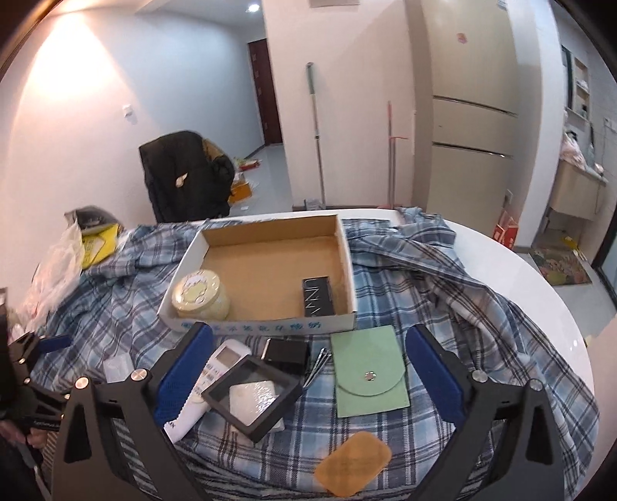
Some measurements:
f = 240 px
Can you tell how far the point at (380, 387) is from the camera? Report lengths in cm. about 19.5 centimetres
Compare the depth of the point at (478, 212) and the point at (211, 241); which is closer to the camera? the point at (211, 241)
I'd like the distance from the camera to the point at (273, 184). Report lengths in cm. about 253.4 centimetres
